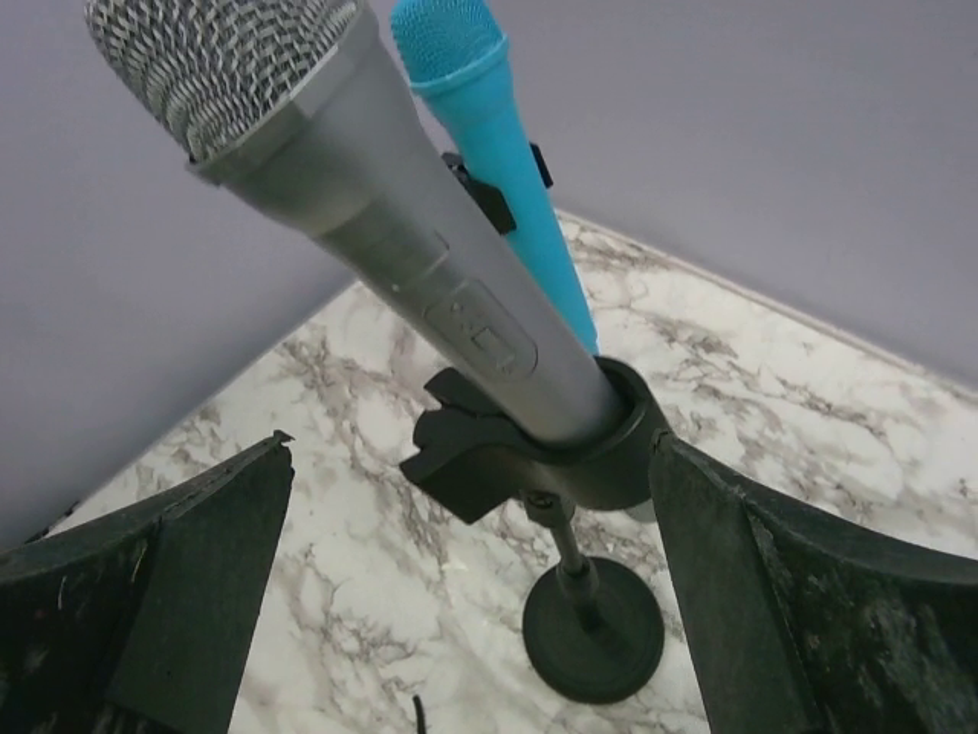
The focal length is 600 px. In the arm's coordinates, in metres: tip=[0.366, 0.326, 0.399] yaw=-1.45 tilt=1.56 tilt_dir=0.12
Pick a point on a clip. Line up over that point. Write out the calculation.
Clip: at (534, 451)
Spot straight below the gripper: (579, 717)
Error right in the image ~ 0.011 m (measured in the arm's xy plane; from this camera angle, the point appears left of the landing spot)
Error up in the image ~ 0.028 m
Image right, in the arm's axes = (cos(yaw), sin(yaw)) = (cos(-1.45), sin(-1.45)) = (0.121, -0.993)
Image up, in the arm's axes = (-sin(yaw), cos(yaw)) = (0.993, 0.121)
Move = error right * image right + error up * image up = 0.011 * (0.121, -0.993) + 0.028 * (0.993, 0.121) = (0.029, -0.008) m
Goal = tip + move = (0.366, 0.326) + (0.029, -0.008) = (0.395, 0.318) m
Distance to move = sqrt(0.029**2 + (-0.008)**2) = 0.030 m
Lined up before the move (within 0.02 m)? 0.030 >= 0.02, so no
